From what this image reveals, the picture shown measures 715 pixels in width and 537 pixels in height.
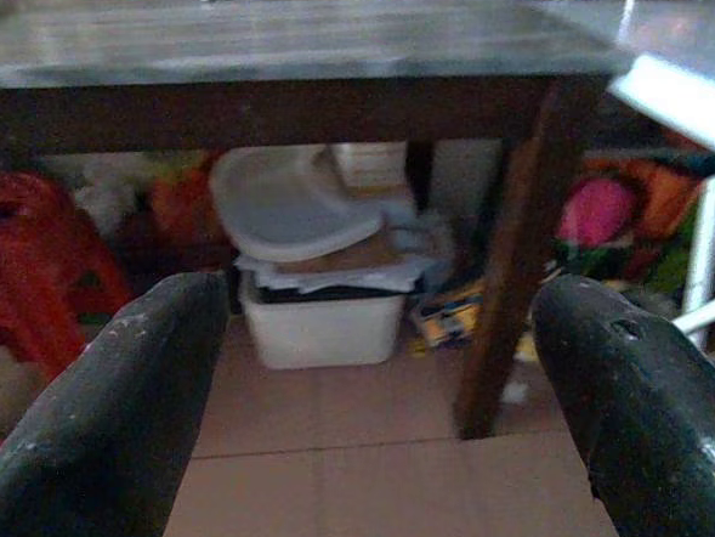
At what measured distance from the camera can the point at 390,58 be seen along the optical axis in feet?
1.499

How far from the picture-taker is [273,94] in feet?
1.597

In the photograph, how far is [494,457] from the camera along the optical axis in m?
0.900

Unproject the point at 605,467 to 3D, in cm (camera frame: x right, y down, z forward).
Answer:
(3.7, 3.0, 7.4)

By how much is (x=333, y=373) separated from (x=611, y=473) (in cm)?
98.3

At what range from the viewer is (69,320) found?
72.2cm

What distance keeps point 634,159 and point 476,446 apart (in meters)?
0.673

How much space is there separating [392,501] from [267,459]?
0.764 ft

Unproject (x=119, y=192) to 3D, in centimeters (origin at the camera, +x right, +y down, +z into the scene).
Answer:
(-50.5, -16.1, 104.5)

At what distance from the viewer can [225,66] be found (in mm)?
438

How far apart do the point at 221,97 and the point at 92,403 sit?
0.473 metres

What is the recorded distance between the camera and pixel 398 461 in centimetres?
89.3

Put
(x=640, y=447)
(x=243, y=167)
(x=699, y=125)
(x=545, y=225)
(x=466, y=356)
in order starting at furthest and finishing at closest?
(x=243, y=167) > (x=466, y=356) > (x=545, y=225) > (x=699, y=125) > (x=640, y=447)

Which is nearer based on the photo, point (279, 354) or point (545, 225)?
point (545, 225)

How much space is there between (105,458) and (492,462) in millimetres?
937

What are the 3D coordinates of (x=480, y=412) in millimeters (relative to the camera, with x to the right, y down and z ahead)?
(217, 255, 880)

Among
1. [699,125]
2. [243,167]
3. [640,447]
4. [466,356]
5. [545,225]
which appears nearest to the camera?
[640,447]

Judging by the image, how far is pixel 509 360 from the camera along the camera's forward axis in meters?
0.798

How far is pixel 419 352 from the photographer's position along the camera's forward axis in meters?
1.083

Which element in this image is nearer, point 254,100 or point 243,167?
point 254,100

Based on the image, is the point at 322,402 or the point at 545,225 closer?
the point at 545,225

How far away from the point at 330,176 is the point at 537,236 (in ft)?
1.855

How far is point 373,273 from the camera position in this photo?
0.914m
